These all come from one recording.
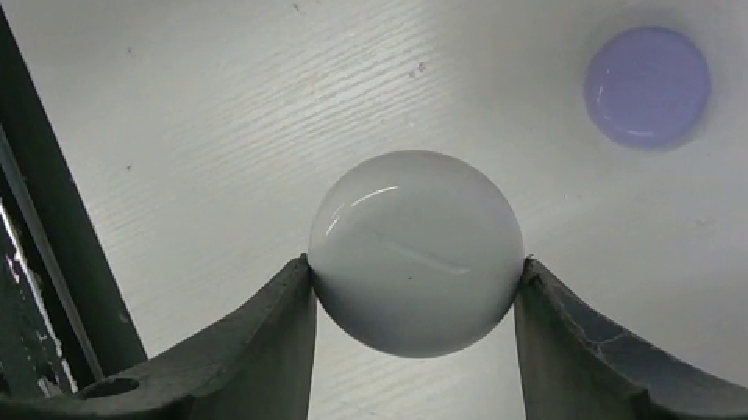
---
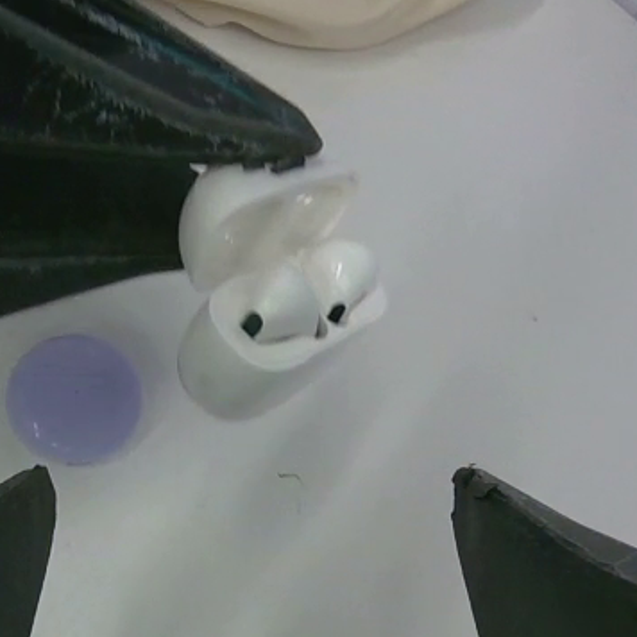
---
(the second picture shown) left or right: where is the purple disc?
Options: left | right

left

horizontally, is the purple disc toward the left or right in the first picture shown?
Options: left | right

right

